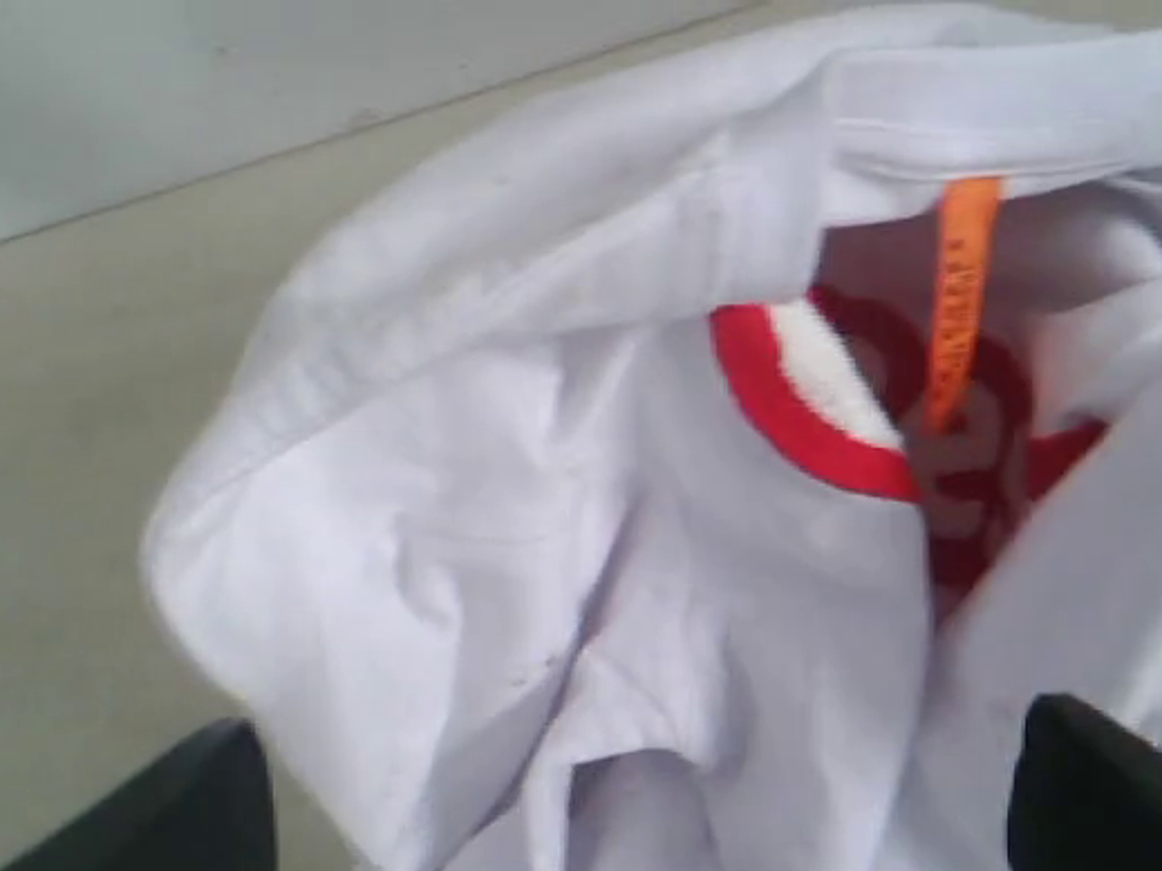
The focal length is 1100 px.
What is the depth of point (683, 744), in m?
0.25
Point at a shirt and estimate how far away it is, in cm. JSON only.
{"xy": [572, 516], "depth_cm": 24.6}
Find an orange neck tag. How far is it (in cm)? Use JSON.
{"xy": [954, 292], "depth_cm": 23.8}
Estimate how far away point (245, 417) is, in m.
0.17
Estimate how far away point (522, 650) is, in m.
0.25
